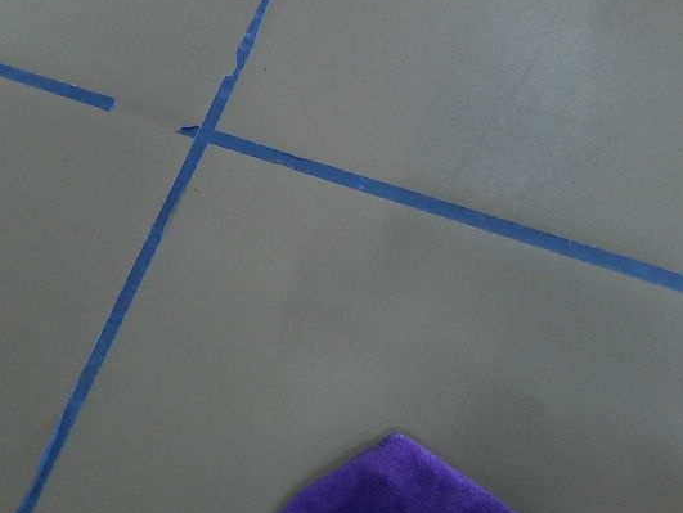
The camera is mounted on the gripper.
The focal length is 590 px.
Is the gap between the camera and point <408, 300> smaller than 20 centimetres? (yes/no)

no

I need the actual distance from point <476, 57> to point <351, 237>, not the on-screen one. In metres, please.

Roughly 0.144 metres in a straight line.

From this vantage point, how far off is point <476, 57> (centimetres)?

It's roughly 38.1 centimetres from the lens.

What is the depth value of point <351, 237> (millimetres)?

The camera is 360 millimetres from point <351, 237>.

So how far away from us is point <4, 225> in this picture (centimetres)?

Approximately 38.6 centimetres.

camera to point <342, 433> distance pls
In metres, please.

Point <342, 433> sits about 0.332 metres away.

